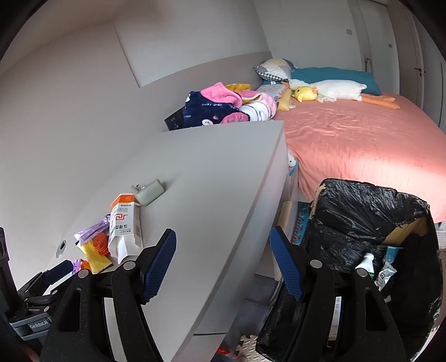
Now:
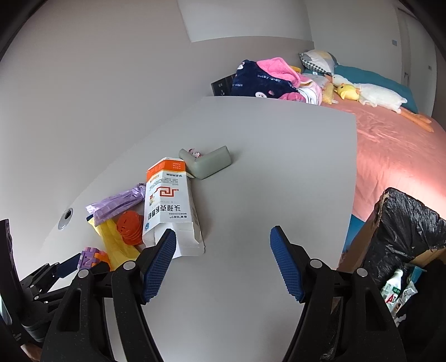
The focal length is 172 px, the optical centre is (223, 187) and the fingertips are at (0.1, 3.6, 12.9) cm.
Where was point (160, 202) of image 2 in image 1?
[115, 223]
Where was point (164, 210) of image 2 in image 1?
[117, 228]
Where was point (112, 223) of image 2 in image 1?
[91, 243]
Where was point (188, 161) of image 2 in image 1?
[135, 194]
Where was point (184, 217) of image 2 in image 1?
[129, 231]
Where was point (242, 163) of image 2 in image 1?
[173, 188]
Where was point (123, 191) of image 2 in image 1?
[97, 222]
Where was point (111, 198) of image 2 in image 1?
[90, 227]
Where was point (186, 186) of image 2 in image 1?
[133, 211]
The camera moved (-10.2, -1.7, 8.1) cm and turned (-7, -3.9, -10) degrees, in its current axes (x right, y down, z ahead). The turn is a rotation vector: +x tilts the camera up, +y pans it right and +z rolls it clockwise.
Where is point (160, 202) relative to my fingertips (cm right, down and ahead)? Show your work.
Match in image 1: (115, 223)
Lens distortion: too large to triangulate
Depth: about 18.2 cm
Right of the camera: about -7.1 cm
Down from the camera: about 1.6 cm
From the fingertips = (right, down, depth) - fingertips = (-7.1, 1.6, 18.2) - (0.1, 3.6, 12.9) = (-7.2, -2.0, 5.3) cm
Is that point where the fingertips would close? no
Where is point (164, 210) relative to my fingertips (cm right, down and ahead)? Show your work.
Match in image 1: (117, 228)
Lens distortion: too large to triangulate
Depth: about 17.6 cm
Right of the camera: about -6.4 cm
Down from the camera: about 2.5 cm
From the fingertips = (right, down, depth) - fingertips = (-6.4, 2.5, 17.6) - (0.1, 3.6, 12.9) = (-6.5, -1.1, 4.7) cm
Is that point where the fingertips would close? no
